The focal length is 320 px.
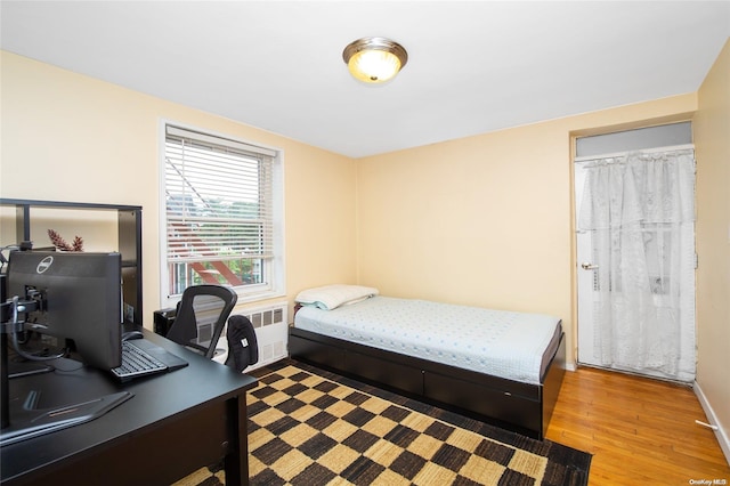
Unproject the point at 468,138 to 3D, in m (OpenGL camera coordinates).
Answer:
(1.15, 1.16, -3.54)

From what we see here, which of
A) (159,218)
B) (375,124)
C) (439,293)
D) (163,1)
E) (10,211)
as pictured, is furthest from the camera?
(439,293)

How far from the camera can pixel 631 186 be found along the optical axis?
2854 mm

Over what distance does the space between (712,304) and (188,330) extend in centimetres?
348

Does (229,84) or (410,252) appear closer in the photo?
(229,84)

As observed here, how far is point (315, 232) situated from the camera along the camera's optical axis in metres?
3.85

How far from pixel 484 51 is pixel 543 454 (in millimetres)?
2437

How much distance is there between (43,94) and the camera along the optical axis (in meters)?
2.02

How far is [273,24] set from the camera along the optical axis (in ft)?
5.55

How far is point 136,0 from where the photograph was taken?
1505mm

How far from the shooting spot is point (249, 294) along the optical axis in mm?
3252

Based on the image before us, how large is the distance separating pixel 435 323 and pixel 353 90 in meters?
2.03

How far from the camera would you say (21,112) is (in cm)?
194

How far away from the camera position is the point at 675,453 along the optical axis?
73.9 inches

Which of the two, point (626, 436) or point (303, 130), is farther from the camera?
point (303, 130)

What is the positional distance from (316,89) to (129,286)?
1.96 meters

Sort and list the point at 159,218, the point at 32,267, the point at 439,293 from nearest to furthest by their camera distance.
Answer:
the point at 32,267
the point at 159,218
the point at 439,293

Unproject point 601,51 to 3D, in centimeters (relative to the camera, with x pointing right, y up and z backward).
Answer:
(144, 116, -195)

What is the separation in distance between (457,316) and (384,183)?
6.58 ft

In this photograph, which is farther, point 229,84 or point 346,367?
point 346,367

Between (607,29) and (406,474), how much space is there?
267 centimetres

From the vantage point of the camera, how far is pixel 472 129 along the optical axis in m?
3.30

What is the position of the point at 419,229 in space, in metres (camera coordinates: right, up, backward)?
(0.66, 0.16, -3.91)
